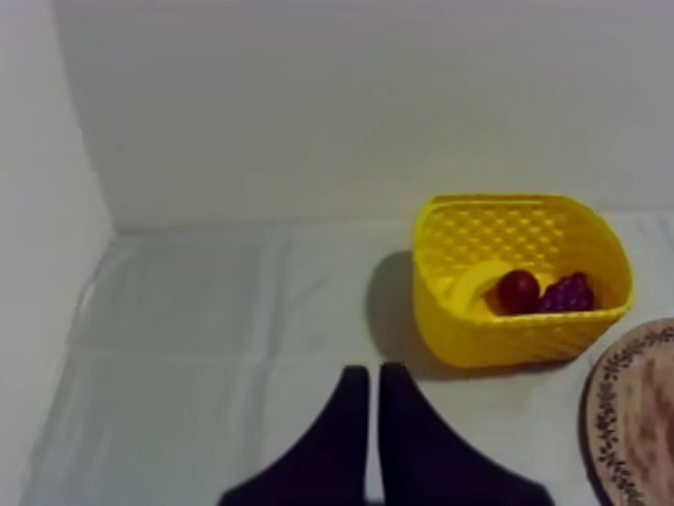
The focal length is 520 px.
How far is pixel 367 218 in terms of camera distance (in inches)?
28.84

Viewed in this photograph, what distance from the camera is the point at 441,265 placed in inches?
24.34

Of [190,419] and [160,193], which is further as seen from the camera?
[160,193]

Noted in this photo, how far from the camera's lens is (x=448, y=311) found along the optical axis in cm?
45.5

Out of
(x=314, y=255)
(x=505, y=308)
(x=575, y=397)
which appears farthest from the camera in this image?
(x=314, y=255)

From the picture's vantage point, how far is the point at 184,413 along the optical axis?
0.52 m

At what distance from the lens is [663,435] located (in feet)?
1.42

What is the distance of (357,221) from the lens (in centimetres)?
73.0

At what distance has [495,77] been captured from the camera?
0.60 metres

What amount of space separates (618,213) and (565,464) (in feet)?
1.45

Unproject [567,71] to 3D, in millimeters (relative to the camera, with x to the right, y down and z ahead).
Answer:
(293, -234, 593)

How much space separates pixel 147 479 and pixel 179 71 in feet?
1.55

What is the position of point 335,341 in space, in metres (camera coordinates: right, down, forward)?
(-0.002, 0.098, 0.577)

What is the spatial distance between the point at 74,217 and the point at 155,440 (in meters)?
0.32

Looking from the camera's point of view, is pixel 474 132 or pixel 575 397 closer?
pixel 575 397

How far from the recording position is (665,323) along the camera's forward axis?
1.758 feet

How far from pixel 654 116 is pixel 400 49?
38.0 centimetres
